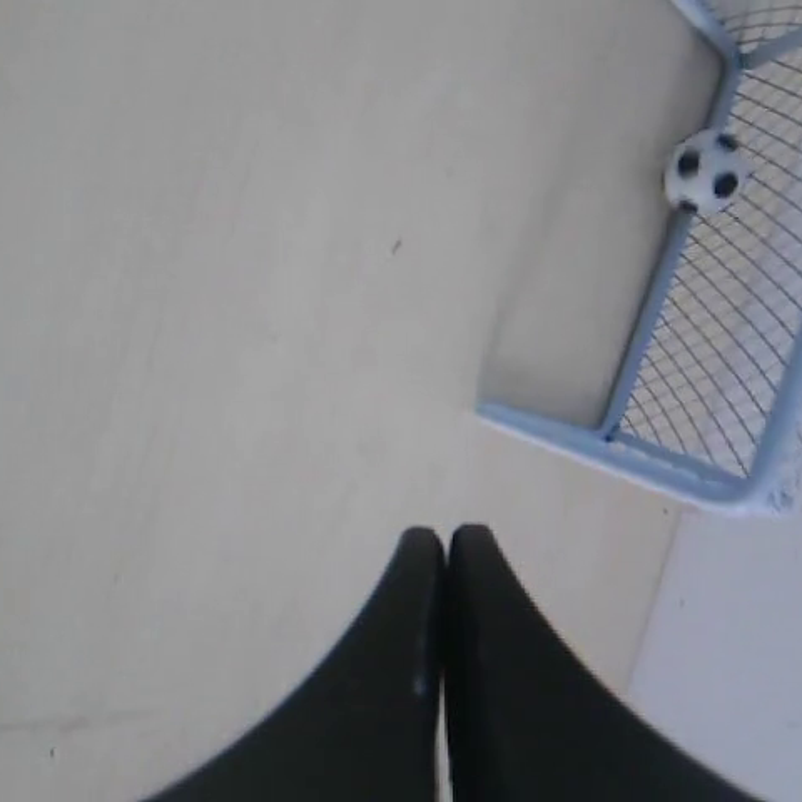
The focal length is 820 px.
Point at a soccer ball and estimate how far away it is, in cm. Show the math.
Pixel: (704, 172)
Opposite edges: (681, 208), (729, 133)
Size in the image = sqrt((729 - 681)^2 + (208 - 133)^2) = 89 px
Physical size ≈ 4.0 cm
Depth = focal length * physical size / size in the image = 820 * 4.0 / 89 = 36.9 cm
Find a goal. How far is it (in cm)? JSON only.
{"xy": [625, 453], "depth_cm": 29.1}
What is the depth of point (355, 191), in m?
0.272
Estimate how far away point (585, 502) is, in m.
0.393
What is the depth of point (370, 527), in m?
0.308
